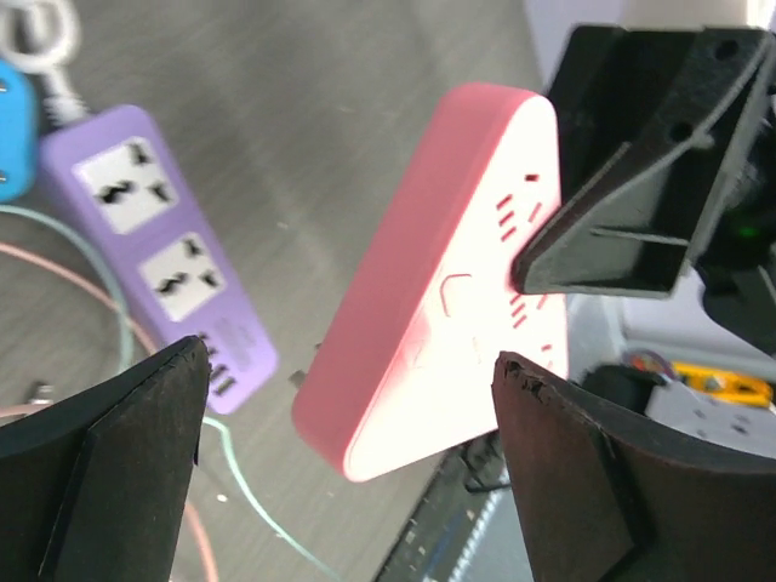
If the image were flipped so that left becomes right, which side of the purple plastic power strip would the pink charger be on, right or left?
Answer:
left
If I crop a thin strip at a time from the right side, which of the purple plastic power strip or the pink charger stays in the picture longer?
Answer:
the purple plastic power strip
